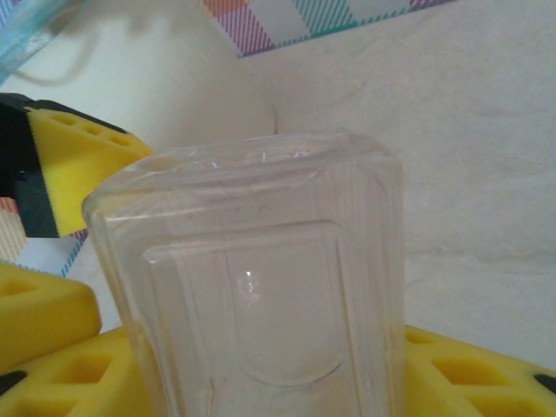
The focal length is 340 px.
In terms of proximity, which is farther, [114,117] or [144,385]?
[114,117]

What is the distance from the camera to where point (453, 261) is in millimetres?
296

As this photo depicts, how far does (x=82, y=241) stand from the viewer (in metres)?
0.770

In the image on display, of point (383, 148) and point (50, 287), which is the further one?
point (383, 148)

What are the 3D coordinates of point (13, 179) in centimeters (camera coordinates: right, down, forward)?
(-11.4, -1.3, 14.8)

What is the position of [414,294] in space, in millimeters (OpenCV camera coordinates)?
(125, 75, 302)

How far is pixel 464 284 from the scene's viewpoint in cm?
28.4

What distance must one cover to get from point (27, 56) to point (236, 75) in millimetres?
231

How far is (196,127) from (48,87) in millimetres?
151

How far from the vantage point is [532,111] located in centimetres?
31.6

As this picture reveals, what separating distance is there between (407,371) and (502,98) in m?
0.368

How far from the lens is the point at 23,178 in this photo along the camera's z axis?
0.485 ft

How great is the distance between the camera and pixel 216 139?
16.99 inches

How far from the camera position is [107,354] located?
71mm

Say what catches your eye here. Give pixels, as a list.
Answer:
- clear labelled plastic bottle (261,278)

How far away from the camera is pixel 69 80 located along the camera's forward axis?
31.4 centimetres

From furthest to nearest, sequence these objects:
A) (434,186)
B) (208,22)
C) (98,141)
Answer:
1. (208,22)
2. (434,186)
3. (98,141)

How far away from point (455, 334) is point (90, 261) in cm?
63.3
